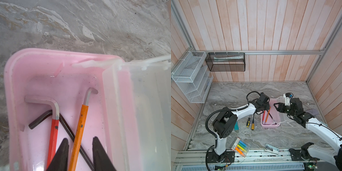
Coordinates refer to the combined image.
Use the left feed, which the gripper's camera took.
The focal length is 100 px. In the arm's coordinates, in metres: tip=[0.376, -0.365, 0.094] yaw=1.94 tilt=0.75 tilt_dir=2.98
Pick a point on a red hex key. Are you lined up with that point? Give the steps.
Red hex key: at (54, 133)
Spot straight below the gripper: (60, 127)
Offset right in the picture: about -0.013 m
Offset up in the picture: about -0.003 m
Picture right, in the arm's axes = (cos(yaw), sin(yaw)) = (cos(1.94), sin(1.94)) = (-0.361, 0.933)
Picture up, in the arm's axes = (-sin(yaw), cos(yaw)) = (-0.933, -0.361)
Move = offset right * picture right + offset up * picture up = -0.013 * (-0.361, 0.933) + (-0.003) * (-0.933, -0.361) = (0.007, -0.011) m
New position = tip + move = (0.376, -0.365) + (0.007, -0.011) = (0.383, -0.376) m
Distance to move = sqrt(0.007^2 + (-0.011)^2) = 0.013 m
Lined up (within 0.02 m)? 0.013 < 0.02, so yes
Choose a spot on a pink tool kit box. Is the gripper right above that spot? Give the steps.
Pink tool kit box: at (8, 88)
Spot straight below the gripper: (60, 127)
Offset right in the picture: about -0.063 m
Offset up in the picture: about 0.048 m
Picture right, in the arm's axes = (cos(yaw), sin(yaw)) = (cos(1.94), sin(1.94)) = (-0.361, 0.933)
Picture up, in the arm's axes = (-sin(yaw), cos(yaw)) = (-0.933, -0.361)
Move = offset right * picture right + offset up * picture up = -0.063 * (-0.361, 0.933) + 0.048 * (-0.933, -0.361) = (-0.022, -0.076) m
New position = tip + move = (0.376, -0.365) + (-0.022, -0.076) = (0.354, -0.441) m
Distance to move = sqrt((-0.022)^2 + (-0.076)^2) = 0.079 m
Lined up (within 0.02 m)? 0.079 >= 0.02, so no
